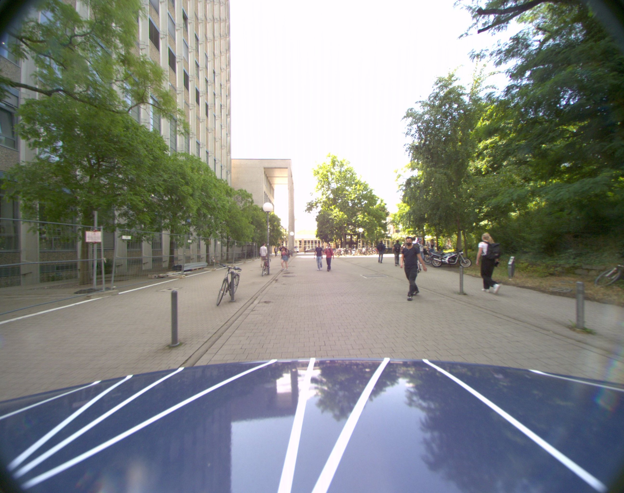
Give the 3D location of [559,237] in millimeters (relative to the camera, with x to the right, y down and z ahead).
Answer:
(9831, -464, 8738)

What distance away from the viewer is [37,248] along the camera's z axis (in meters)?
11.0

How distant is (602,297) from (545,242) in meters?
3.75

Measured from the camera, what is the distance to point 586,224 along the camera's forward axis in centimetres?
798

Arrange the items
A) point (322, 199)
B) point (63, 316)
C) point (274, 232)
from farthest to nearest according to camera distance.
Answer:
1. point (322, 199)
2. point (274, 232)
3. point (63, 316)

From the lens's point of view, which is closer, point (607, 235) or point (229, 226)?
point (607, 235)

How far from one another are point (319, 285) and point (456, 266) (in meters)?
9.42

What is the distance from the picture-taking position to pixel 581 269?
22.4 ft

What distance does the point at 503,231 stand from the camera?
40.2ft

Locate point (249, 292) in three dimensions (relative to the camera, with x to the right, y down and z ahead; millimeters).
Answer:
(-2344, 1587, 8030)

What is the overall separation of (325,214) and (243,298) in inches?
1333

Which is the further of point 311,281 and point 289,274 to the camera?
point 289,274

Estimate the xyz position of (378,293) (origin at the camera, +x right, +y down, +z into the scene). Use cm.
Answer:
(224, 153, 754)

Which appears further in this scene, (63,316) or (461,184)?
(461,184)

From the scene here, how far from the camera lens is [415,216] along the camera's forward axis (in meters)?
15.1

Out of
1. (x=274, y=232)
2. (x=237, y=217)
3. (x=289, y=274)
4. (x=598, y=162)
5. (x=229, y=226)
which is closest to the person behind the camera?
(x=598, y=162)

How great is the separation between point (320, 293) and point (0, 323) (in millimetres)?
7192

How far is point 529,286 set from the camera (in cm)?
737

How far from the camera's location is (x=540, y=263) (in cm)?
870

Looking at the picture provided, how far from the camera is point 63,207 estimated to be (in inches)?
294

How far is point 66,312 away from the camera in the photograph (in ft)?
17.3

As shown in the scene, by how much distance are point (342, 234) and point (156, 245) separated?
29499mm

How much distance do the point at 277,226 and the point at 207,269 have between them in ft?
64.7
